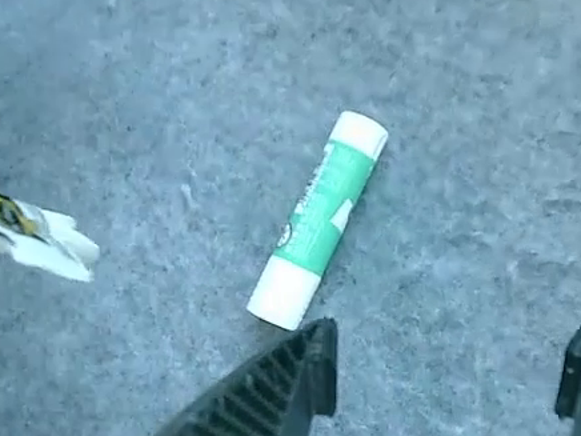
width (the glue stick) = 1.9 cm
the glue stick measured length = 8.1 cm
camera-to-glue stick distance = 21.4 cm
